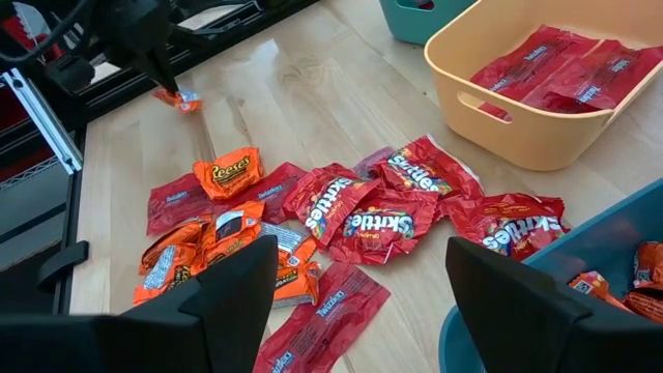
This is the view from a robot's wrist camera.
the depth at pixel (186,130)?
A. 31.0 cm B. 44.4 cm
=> B. 44.4 cm
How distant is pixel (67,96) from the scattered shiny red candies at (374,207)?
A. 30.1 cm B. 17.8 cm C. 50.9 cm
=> C. 50.9 cm
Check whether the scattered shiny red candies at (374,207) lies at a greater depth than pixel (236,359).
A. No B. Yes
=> B. Yes
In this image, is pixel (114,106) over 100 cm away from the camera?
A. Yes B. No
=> B. No
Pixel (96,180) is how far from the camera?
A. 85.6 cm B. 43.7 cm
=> B. 43.7 cm
